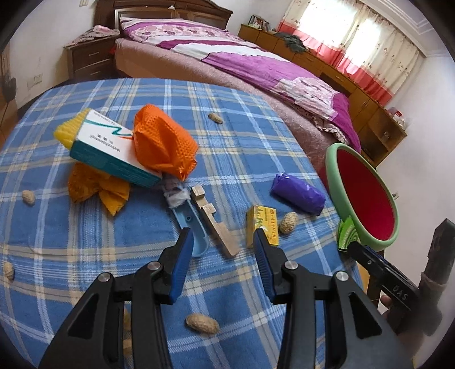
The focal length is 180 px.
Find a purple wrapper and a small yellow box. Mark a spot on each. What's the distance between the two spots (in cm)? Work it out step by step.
Purple wrapper: at (304, 195), depth ≈ 19.8 cm
Small yellow box: at (259, 217), depth ≈ 16.5 cm
Offset across the image ≈ 6.5 cm
Depth offset = 19.8 - 16.5 = 3.3 cm
Distance = sqrt(offset across the image^2 + depth offset^2) = sqrt(6.5^2 + 3.3^2) = 7.3 cm
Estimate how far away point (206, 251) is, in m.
0.14
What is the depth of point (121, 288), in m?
0.06
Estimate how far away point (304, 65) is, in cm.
213.5
